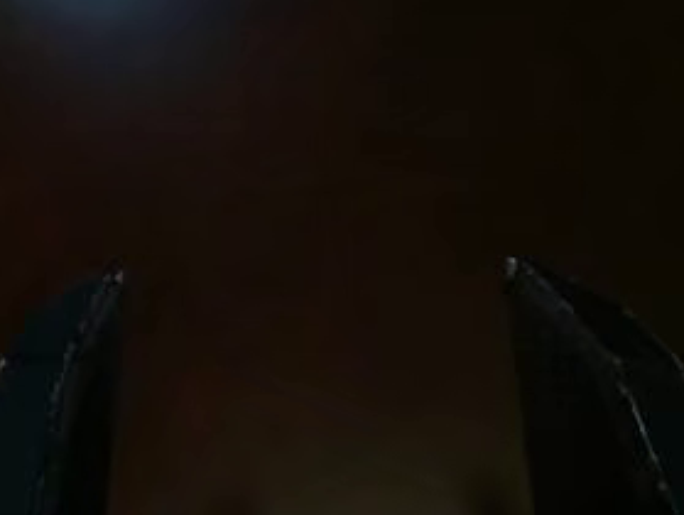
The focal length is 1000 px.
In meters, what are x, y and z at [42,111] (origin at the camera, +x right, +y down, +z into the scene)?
(-0.077, -0.038, 0.250)

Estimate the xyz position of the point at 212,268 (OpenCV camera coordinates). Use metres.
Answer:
(-0.030, 0.002, 0.227)

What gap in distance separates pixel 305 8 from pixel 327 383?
10.3cm

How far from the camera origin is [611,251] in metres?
0.222

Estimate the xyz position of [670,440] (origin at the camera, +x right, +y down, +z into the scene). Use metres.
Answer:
(0.025, 0.014, 0.082)

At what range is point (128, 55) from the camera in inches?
10.16

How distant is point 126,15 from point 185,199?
0.210 feet

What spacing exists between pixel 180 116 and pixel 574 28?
0.100 meters

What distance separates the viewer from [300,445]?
0.206m

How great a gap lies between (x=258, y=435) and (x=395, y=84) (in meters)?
0.092

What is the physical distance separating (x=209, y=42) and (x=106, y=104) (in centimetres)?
3.2

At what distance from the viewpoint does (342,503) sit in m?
0.200

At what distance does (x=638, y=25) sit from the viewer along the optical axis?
250mm

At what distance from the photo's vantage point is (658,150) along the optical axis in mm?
232

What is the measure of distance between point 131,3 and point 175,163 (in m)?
0.057

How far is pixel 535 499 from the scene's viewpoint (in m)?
0.107

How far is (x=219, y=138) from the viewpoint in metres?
0.243

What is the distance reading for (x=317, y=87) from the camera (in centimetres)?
24.6
